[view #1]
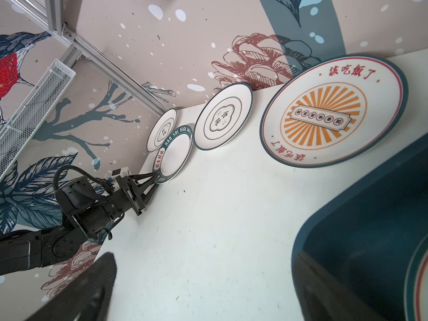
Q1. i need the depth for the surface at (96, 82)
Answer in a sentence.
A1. It's 61.2 cm away.

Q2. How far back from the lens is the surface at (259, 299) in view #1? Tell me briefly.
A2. Estimated at 22.7 cm.

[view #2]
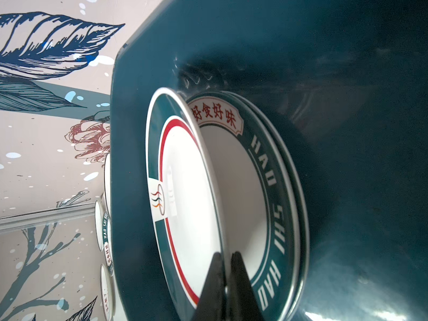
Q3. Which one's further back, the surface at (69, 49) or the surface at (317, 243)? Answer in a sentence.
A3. It would be the surface at (69, 49).

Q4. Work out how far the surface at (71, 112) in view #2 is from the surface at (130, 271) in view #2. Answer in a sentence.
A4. They're about 33.1 cm apart.

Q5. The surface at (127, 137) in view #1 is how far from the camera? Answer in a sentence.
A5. The camera is 69.4 cm from the surface at (127, 137) in view #1.

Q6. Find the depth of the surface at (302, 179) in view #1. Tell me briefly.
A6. Depth: 25.8 cm.

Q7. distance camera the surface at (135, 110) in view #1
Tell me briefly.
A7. Depth: 70.4 cm.

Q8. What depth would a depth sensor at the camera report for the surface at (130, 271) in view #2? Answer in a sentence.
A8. That's 23.2 cm.

